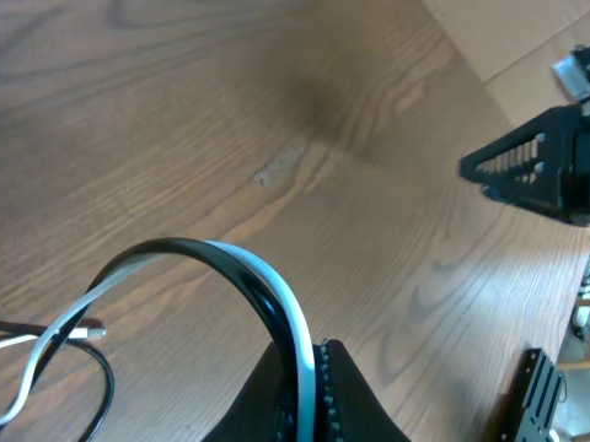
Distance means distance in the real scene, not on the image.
Operator: what is distance between the point at 169,120 and the point at 519,235
Round it. Reply in plain English.
Robot: I get 23 inches.
Operator: Depth check: which is nearer the camera, the point at 535,247 or the point at 272,60? Reply in plain English.
Robot: The point at 272,60, by the look of it.
Operator: I'm trying to figure out if the point at 519,235 or the point at 584,327 is closer to the camera. Which? Reply in plain English.
Robot: Closer: the point at 519,235
Operator: which of the point at 169,120 and the point at 33,420 does the camera see from farther away
Reply in plain English.
Robot: The point at 169,120 is more distant.
Operator: Estimate depth: the point at 332,278. Round it. Reply in plain English.
Robot: Close to 17 inches.
Operator: Estimate the real-world distance between the point at 272,60 and the point at 33,420. Round it. Reply in plain English.
Robot: Around 17 inches, point to point.
Operator: Find the distance between the point at 584,327 and the point at 332,278. Round it. Reply in plain English.
Robot: Straight line: 78 inches.
